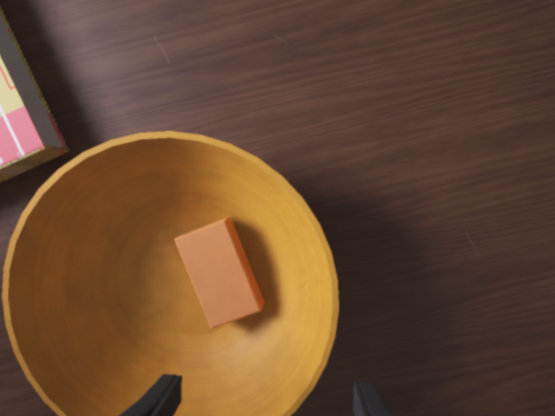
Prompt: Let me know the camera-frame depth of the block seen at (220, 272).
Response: That's 23.3 cm.

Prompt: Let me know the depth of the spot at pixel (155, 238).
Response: That's 25.5 cm.

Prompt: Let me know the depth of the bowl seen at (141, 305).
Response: That's 25.9 cm.

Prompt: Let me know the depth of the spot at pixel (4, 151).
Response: That's 23.4 cm.

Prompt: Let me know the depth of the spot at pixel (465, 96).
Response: That's 24.5 cm.

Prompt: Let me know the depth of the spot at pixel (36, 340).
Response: That's 22.1 cm.

